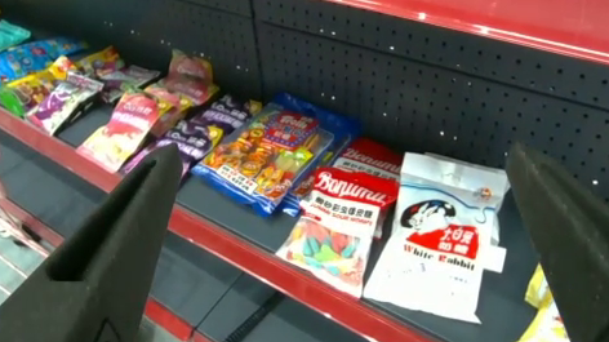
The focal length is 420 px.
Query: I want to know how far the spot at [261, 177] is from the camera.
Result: about 0.64 m
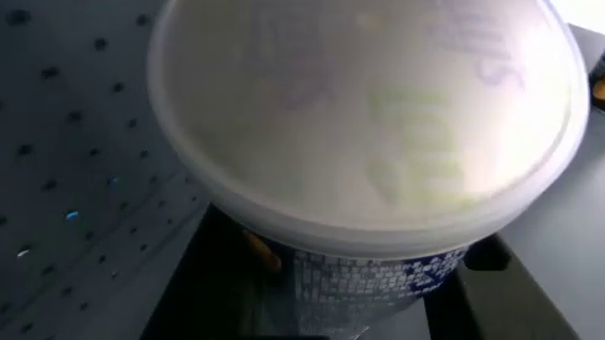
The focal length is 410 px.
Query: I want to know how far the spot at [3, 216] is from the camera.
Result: about 0.19 m
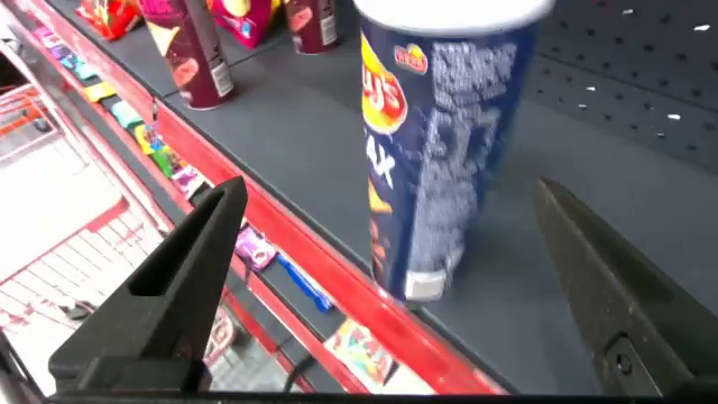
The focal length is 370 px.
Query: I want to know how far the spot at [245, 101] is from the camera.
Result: about 0.43 m
